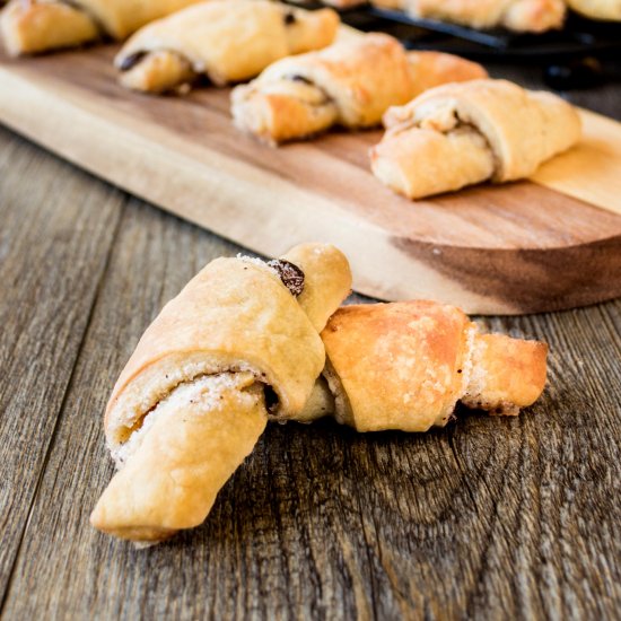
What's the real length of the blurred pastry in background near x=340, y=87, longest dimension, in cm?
approx. 7.6 cm
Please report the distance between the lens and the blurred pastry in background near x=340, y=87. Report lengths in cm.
approx. 39.7 cm
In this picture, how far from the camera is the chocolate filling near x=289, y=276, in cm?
approx. 29.1 cm
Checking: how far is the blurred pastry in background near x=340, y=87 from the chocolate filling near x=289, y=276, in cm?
approx. 12.2 cm
